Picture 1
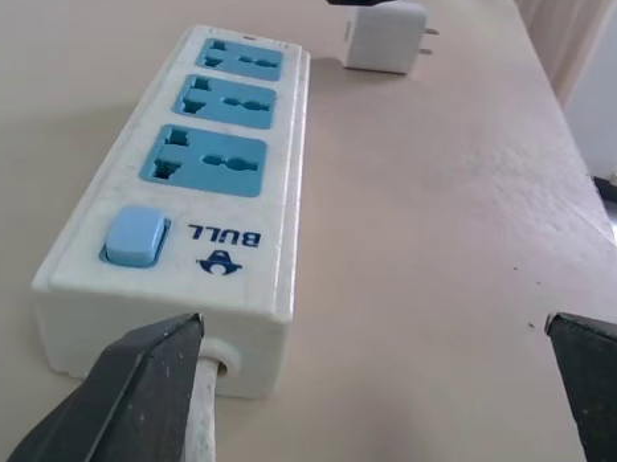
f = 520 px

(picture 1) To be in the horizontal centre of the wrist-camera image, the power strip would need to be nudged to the right.
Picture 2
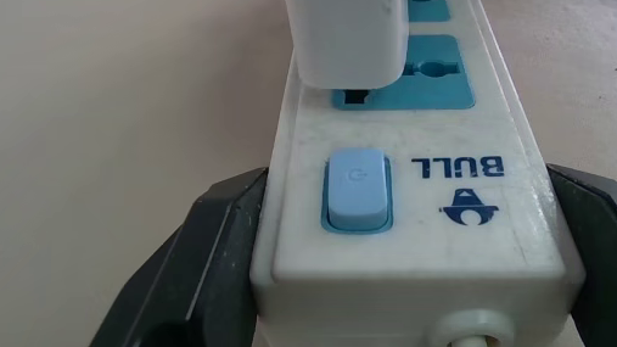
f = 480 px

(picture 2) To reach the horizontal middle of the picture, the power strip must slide left.
